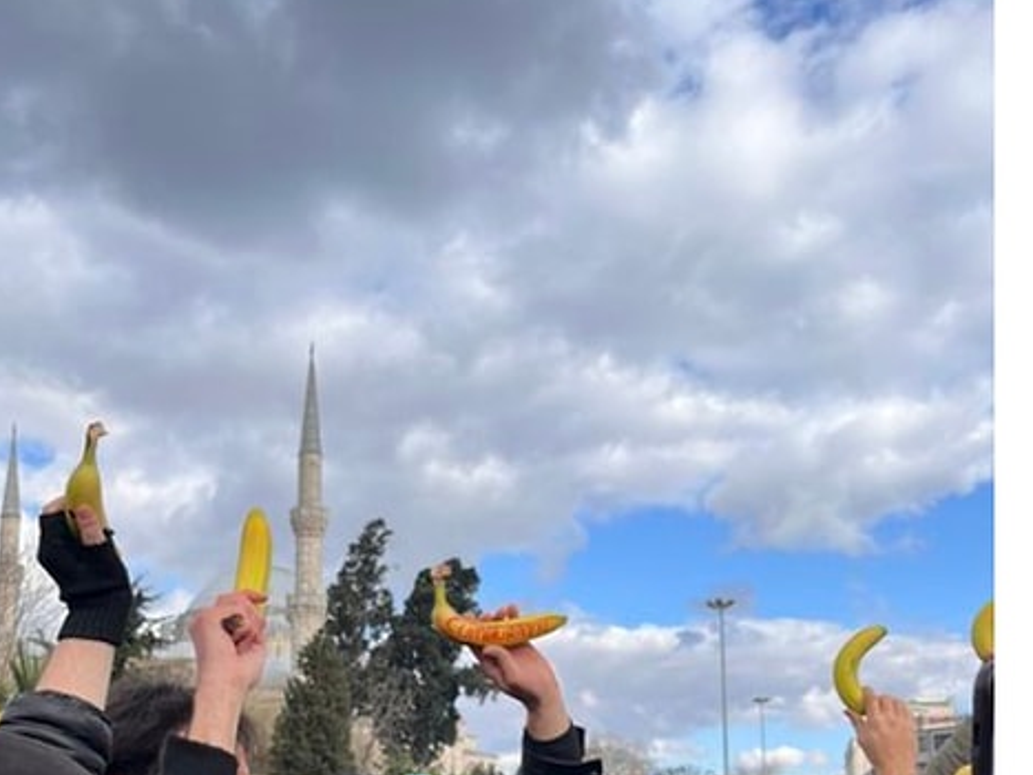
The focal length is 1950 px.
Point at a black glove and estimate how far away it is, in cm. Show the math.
Pixel: (87, 583)
Endpoints: (49, 514), (118, 647)
Size in pixels = sqrt((118 - 49)^2 + (647 - 514)^2) = 150 px
True size: about 13.6 cm
Distance = focal length * true size / size in pixels = 1950 * 13.6 / 150 = 176.8 cm
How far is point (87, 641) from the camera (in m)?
1.738
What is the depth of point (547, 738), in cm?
200.4
